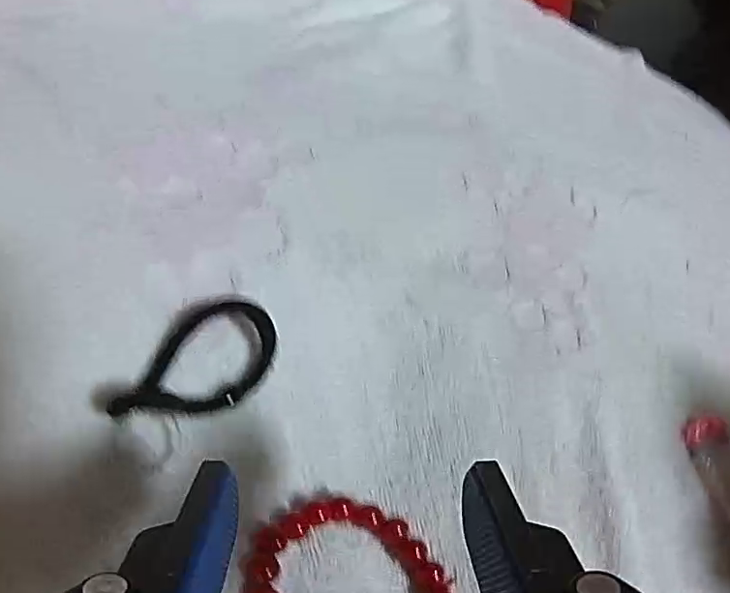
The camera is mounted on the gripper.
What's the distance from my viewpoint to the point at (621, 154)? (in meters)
~0.402 m.
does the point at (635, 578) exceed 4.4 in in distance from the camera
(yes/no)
Yes.
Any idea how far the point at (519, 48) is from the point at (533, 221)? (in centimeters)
~25.5 cm.
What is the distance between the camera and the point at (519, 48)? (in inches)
~18.6 in.
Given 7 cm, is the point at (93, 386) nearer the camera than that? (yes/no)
No.
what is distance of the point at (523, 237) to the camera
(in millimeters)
~283 mm.
